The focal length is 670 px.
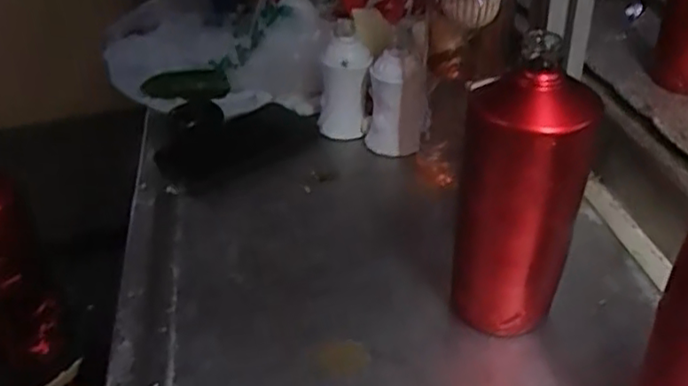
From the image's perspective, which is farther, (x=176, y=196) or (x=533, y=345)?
(x=176, y=196)

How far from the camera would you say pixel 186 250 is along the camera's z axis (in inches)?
22.42

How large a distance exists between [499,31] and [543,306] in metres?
0.288

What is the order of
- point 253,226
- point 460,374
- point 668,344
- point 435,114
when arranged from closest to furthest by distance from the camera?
point 668,344
point 460,374
point 253,226
point 435,114

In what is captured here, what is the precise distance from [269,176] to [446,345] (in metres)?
0.251

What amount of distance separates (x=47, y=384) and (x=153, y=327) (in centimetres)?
19.4

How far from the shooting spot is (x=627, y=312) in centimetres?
47.4

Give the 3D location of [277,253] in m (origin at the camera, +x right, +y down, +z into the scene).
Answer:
(-0.058, 0.053, 0.588)

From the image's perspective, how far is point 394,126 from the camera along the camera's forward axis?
28.77 inches

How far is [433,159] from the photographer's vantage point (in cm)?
73.0

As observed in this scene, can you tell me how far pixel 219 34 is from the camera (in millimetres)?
858

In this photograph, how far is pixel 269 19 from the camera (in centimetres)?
87.6

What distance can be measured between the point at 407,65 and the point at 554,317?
322mm

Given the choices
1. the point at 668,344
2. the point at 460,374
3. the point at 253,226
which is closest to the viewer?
the point at 668,344

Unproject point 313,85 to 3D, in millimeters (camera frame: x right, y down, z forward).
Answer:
(-36, -126, 787)

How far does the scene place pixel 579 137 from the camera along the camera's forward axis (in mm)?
411

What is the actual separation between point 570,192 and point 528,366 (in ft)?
0.419

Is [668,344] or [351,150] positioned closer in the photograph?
[668,344]

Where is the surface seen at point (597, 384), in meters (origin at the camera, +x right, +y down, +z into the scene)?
(0.170, 0.129, 0.450)

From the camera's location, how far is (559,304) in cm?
50.0

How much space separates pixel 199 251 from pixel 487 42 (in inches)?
13.29

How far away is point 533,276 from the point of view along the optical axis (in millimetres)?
470

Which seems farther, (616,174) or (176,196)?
(616,174)
